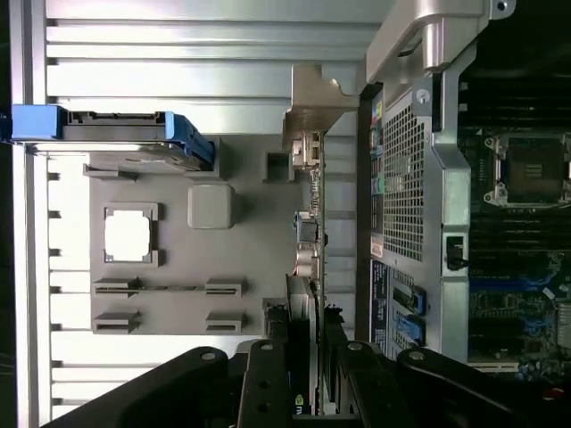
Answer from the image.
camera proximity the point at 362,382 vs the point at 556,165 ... point at 362,382
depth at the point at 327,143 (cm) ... 37
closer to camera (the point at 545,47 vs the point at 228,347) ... point at 545,47
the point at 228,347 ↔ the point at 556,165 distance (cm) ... 39
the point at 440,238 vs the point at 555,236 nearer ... point at 440,238
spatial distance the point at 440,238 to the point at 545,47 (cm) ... 21
